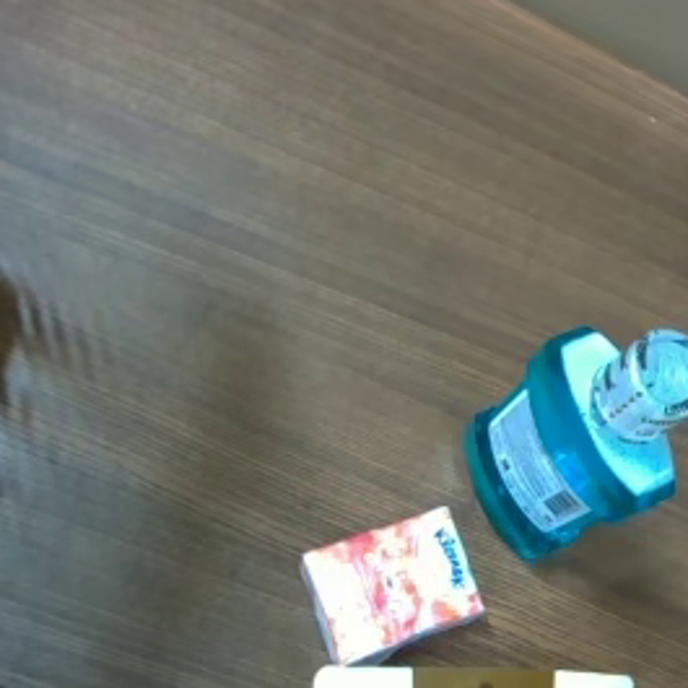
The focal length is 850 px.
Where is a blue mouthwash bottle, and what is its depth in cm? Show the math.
Location: (569, 447)
Edge pixels: (553, 341), (632, 513)
Size in the image = √((632 - 553)² + (513 - 341)²) = 189 px
Real size ≈ 7.2 cm
Depth = focal length · real size / size in the image = 850 · 7.2 / 189 = 32.4 cm
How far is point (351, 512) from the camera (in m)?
0.42
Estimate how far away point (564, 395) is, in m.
0.32
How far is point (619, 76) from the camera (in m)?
0.55
